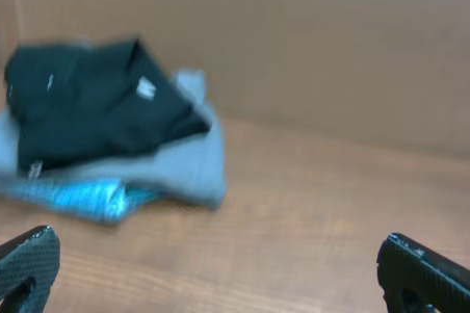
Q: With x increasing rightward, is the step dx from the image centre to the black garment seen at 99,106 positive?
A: No.
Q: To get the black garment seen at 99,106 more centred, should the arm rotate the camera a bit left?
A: Yes.
